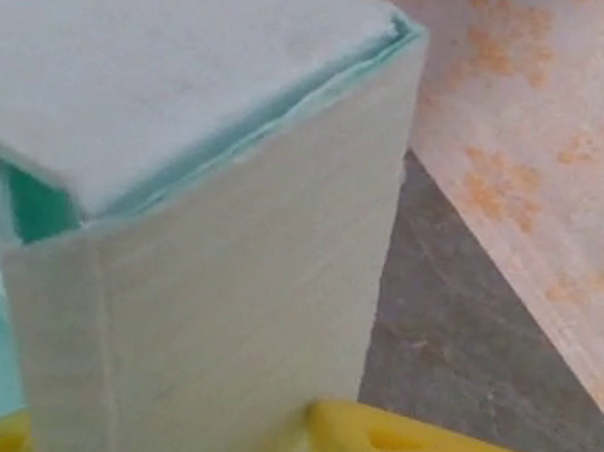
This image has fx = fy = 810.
estimated depth of the surface at column 482, row 94: 47 centimeters
the surface at column 175, row 268 camera depth: 6 centimeters
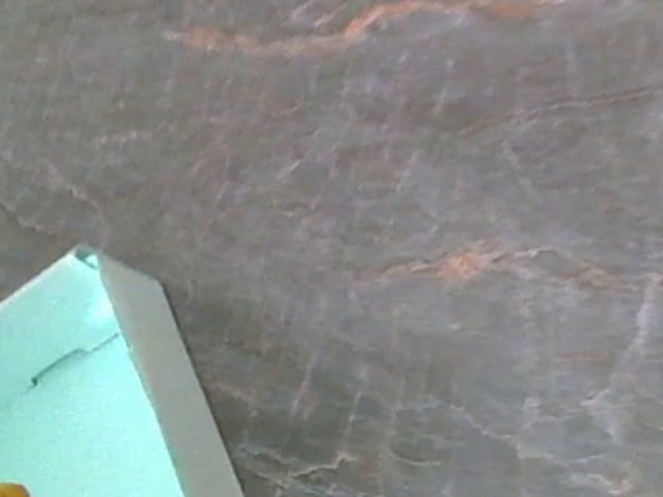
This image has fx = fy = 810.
estimated depth of the surface at column 411, row 272: 27 centimeters
the surface at column 529, row 375 camera depth: 24 centimeters
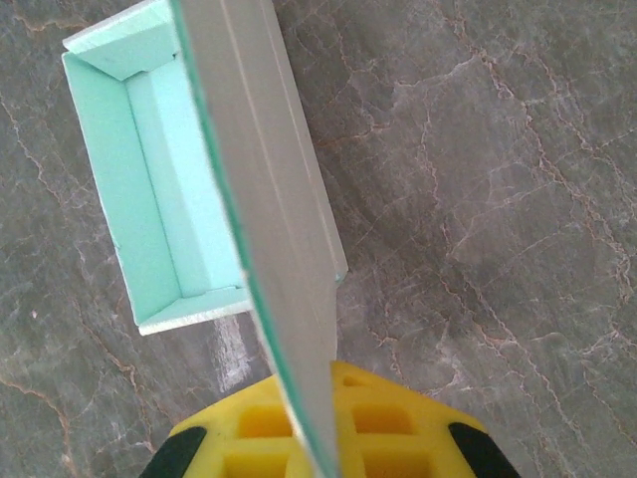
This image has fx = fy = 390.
estimated depth of the surface at column 89, row 236: 25 centimeters
the surface at column 461, row 348 camera depth: 19 centimeters
